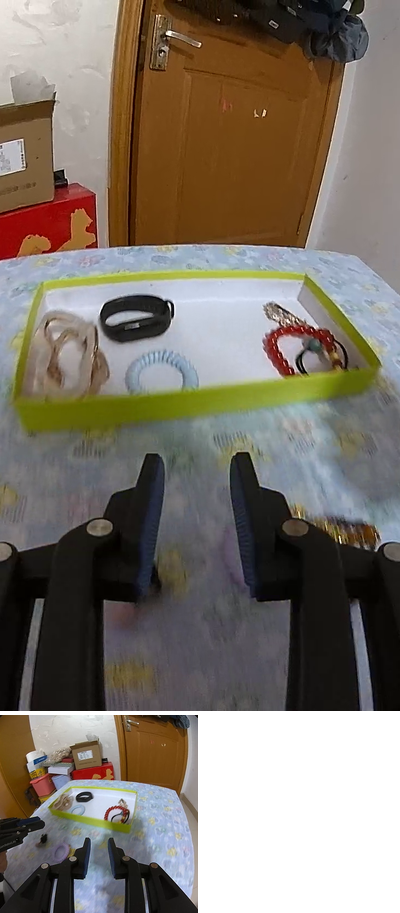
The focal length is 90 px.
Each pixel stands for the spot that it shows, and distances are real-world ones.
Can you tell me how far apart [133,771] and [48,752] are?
3.258ft

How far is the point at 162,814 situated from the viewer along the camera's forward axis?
0.788 ft

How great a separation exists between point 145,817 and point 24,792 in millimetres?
1006

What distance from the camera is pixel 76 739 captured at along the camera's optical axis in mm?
715

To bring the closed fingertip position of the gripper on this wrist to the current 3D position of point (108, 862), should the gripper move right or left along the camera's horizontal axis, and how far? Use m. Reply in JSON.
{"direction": "right", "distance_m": 0.020}

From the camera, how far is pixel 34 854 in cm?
20.0

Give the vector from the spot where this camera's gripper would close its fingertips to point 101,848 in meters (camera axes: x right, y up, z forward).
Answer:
(0.004, -0.037, 0.070)

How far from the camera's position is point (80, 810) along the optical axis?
11.98 inches

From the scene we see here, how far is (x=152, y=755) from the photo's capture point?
721mm

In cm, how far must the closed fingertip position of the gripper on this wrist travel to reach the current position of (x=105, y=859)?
7.5

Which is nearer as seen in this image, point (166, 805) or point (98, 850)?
point (98, 850)

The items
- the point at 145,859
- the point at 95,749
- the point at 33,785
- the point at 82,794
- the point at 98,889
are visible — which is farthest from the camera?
the point at 33,785

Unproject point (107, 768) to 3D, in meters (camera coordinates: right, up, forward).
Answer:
(0.081, 0.414, 0.785)

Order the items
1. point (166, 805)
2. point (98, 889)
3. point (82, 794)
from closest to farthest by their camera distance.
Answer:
point (98, 889) → point (166, 805) → point (82, 794)

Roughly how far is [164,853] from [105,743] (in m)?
0.986

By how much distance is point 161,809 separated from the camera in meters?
0.257

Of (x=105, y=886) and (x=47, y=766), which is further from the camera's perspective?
(x=47, y=766)

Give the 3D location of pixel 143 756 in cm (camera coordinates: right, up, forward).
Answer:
(45.3, 59.5, 75.4)

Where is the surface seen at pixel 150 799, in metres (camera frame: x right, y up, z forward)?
(0.184, 0.053, 0.299)

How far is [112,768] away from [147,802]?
24.58 inches

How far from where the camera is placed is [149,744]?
646 millimetres

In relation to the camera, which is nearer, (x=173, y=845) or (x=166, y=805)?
(x=173, y=845)

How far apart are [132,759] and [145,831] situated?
86.7cm

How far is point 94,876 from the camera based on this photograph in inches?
6.07

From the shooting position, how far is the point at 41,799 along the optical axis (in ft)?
2.819

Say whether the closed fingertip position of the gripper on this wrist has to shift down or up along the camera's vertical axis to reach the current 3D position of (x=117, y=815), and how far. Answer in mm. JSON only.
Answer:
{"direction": "up", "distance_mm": 37}

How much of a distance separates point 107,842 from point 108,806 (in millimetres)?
131
